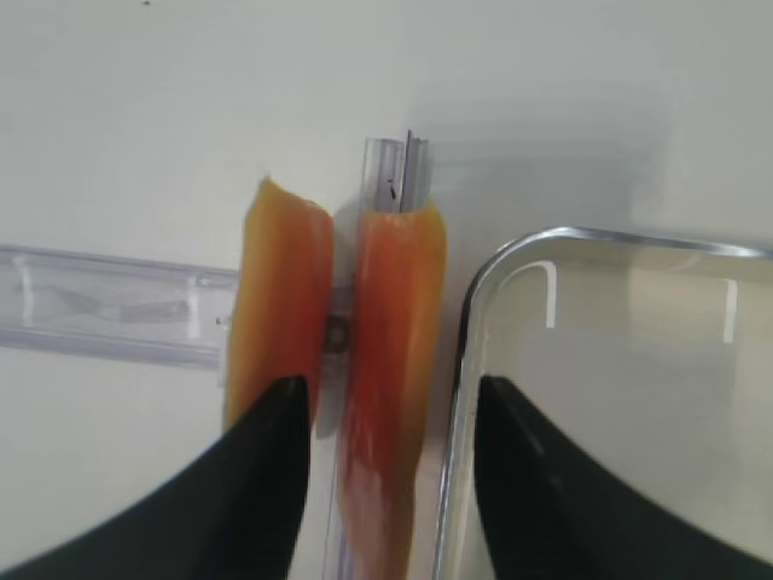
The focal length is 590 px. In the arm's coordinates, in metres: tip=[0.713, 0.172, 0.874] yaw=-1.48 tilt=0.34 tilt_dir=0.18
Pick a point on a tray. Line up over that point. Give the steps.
Tray: pixel (459, 400)
Where the gripper would land: (393, 401)
Gap right in the image ≈ 0.021 m
Gap up in the image ≈ -0.020 m
Image right, in the arm's axes = (cos(yaw), sin(yaw)) = (cos(-1.48), sin(-1.48)) = (0.091, -0.996)
Image up, in the arm's axes = (-sin(yaw), cos(yaw)) = (0.996, 0.091)
Move = gap right * image right + gap up * image up = 0.021 * (0.091, -0.996) + (-0.020) * (0.996, 0.091) = (-0.018, -0.023) m
New position = tip + move = (0.713, 0.172) + (-0.018, -0.023) = (0.695, 0.149) m
Distance to move = sqrt((-0.018)^2 + (-0.023)^2) = 0.029 m
Lined up before the move (within 0.02 m)? 0.029 >= 0.02, so no
